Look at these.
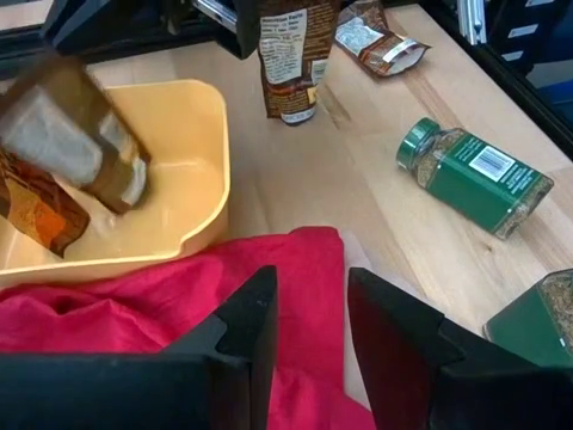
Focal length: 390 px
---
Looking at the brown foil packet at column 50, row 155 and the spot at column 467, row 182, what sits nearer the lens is the brown foil packet at column 50, row 155.
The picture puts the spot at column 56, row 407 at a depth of 3.5 cm.
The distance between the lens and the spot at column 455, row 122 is 38.8 cm.
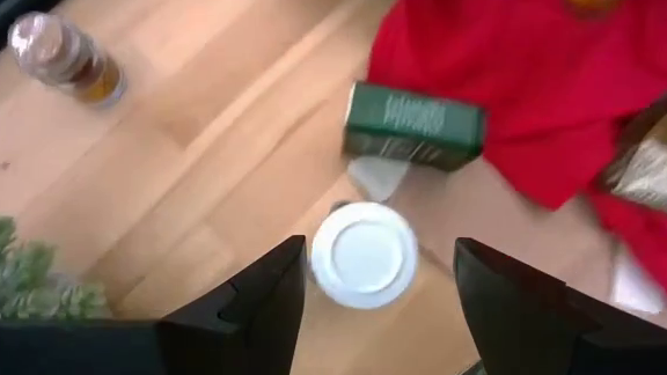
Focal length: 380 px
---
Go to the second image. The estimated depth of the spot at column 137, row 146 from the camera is 27.4 cm.
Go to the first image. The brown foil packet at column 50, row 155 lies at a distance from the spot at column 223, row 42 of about 14.2 cm.
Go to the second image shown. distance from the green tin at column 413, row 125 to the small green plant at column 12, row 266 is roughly 21.8 cm
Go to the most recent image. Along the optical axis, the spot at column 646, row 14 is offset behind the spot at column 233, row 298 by 20.7 cm.
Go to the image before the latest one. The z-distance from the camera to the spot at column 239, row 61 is 44.7 cm.
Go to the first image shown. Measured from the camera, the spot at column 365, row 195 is 33.6 cm away.
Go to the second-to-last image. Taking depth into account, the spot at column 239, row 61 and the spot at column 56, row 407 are 45.7 cm apart.
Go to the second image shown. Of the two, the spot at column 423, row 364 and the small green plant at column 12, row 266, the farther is the spot at column 423, row 364.
